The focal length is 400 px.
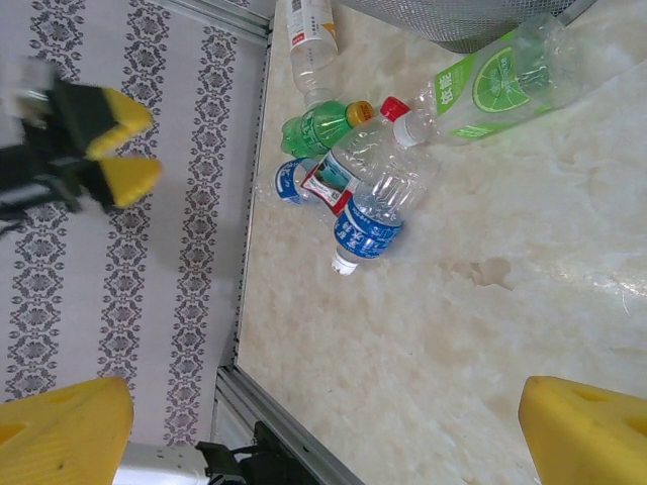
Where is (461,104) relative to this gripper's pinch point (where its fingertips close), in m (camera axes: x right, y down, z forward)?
(0.112, -0.152, 0.230)

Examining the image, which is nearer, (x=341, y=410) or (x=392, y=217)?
(x=392, y=217)

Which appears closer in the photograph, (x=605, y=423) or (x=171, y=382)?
(x=605, y=423)

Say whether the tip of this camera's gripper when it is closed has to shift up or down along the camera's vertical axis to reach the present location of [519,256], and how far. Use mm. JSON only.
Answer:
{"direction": "up", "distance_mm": 27}

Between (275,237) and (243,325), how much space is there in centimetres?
20.5

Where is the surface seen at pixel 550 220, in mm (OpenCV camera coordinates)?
(180, -21, 313)

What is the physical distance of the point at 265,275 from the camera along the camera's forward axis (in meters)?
0.713

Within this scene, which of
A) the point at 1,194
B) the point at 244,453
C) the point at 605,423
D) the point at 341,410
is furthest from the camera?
the point at 244,453

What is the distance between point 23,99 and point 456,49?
383 millimetres

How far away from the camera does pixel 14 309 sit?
2.160ft

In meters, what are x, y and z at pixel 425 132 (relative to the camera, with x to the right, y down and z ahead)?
(0.098, -0.111, 0.385)

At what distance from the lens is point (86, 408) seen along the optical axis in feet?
0.252

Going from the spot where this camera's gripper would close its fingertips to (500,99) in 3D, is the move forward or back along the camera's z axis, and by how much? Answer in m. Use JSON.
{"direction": "forward", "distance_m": 0.205}

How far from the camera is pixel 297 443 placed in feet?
1.955

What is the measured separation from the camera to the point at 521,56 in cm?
28.4

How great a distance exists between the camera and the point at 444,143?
0.393 metres

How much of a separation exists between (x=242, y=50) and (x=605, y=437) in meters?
0.897

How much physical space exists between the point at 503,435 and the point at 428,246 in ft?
0.607

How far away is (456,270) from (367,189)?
119 millimetres

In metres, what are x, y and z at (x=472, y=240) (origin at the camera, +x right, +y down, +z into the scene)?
(0.139, -0.005, 0.371)

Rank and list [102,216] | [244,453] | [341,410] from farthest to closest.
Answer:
[102,216] → [244,453] → [341,410]

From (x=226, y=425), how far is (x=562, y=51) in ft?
2.723

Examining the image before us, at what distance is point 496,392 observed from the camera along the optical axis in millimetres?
341

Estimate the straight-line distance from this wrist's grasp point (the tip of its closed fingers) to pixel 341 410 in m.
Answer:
0.457

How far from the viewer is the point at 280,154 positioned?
2.279 ft

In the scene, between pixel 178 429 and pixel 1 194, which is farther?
pixel 178 429

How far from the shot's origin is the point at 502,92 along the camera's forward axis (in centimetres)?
29.5
